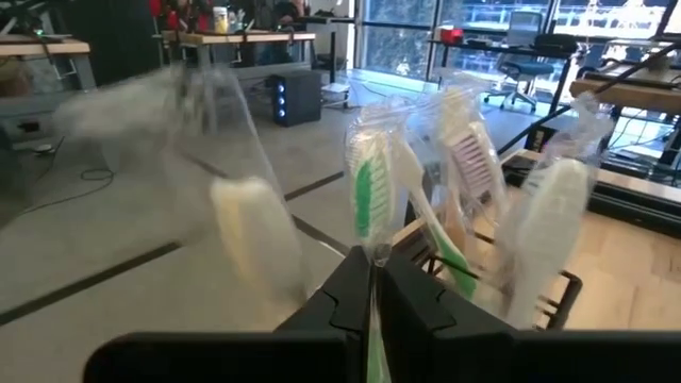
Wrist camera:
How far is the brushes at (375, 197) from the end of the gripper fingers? 2.5 cm
